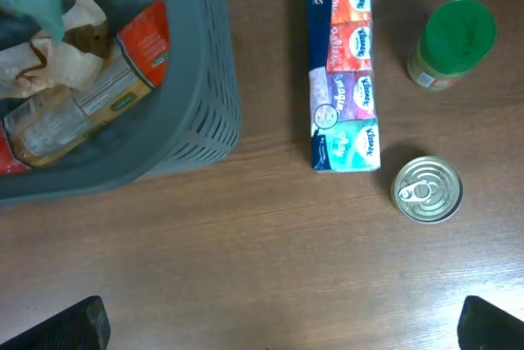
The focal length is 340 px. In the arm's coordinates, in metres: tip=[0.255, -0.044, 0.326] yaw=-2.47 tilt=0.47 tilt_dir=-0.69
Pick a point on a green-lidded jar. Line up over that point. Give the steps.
Green-lidded jar: at (458, 38)
Where the gripper would land: (315, 225)
Gap right in the picture: about 0.142 m
Gap up in the picture: about 0.191 m
Picture right, in the arm's axes = (cos(yaw), sin(yaw)) = (cos(-2.47), sin(-2.47)) = (-0.783, -0.622)
Picture up, in the arm's axes = (-sin(yaw), cos(yaw)) = (0.622, -0.783)
Move = gap right * picture right + gap up * picture up = 0.142 * (-0.783, -0.622) + 0.191 * (0.622, -0.783) = (0.008, -0.238) m
Target = tip + move = (0.255, -0.044) + (0.008, -0.238) = (0.263, -0.282) m
Length of the move = sqrt(0.008^2 + (-0.238)^2) = 0.238 m
Already lined up (within 0.02 m)? 0.238 >= 0.02, so no
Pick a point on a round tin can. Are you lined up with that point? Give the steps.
Round tin can: at (427, 188)
Where the gripper would land: (315, 225)
Gap right in the picture: about 0.127 m
Gap up in the picture: about 0.046 m
Picture right, in the arm's axes = (cos(yaw), sin(yaw)) = (cos(-2.47), sin(-2.47)) = (-0.783, -0.622)
Picture up, in the arm's axes = (-sin(yaw), cos(yaw)) = (0.622, -0.783)
Move = gap right * picture right + gap up * picture up = 0.127 * (-0.783, -0.622) + 0.046 * (0.622, -0.783) = (-0.071, -0.115) m
Target = tip + move = (0.255, -0.044) + (-0.071, -0.115) = (0.184, -0.159) m
Length of the move = sqrt((-0.071)^2 + (-0.115)^2) = 0.135 m
Lined up (within 0.02 m)? 0.135 >= 0.02, so no
